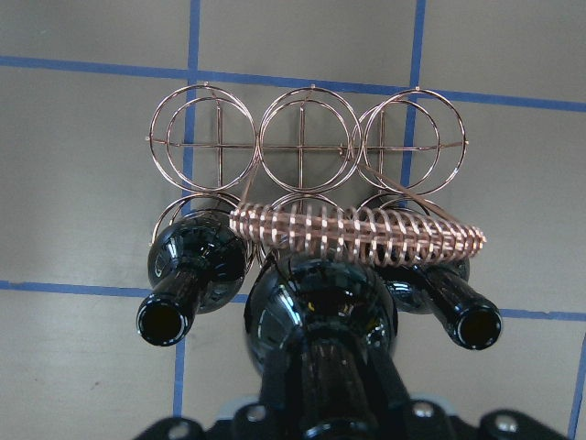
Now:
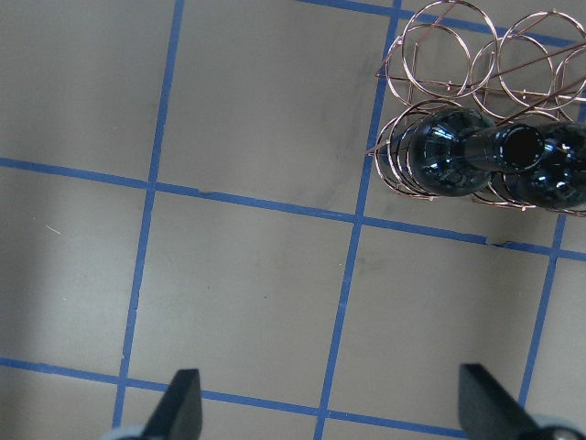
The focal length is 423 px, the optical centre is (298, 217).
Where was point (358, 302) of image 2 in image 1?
[194, 378]
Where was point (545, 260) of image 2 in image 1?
hidden
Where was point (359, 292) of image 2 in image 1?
[194, 368]
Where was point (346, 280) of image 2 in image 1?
[179, 357]
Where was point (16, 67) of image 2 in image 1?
out of view
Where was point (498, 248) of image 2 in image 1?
hidden
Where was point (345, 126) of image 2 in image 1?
[155, 201]
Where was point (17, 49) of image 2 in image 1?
out of view
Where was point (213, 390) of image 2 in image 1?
out of view
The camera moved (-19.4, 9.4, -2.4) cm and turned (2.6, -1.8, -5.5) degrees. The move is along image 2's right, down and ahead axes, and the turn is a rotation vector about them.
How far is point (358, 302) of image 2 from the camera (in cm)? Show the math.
Match in image 1: (194, 378)
Lens distortion: small
With the camera's turn undone = (194, 378) rotated by (-2.6, 1.8, 5.5) degrees = (190, 389)
Parallax in x = 190 - 358 = -168 px
Pixels from centre = 190 - 298 = -108 px
Depth = (focal length * move right - pixels from centre * move ahead) / parallax = (423 * (-19.4) - (-108) * (-2.4)) / (-168) = (-8206.2 - 259.2) / (-168) = -8465.4 / (-168) = 50.4 cm
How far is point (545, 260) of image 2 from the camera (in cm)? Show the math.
Match in image 1: hidden, so can't triangulate
Depth by eye ≈ 50.4 cm
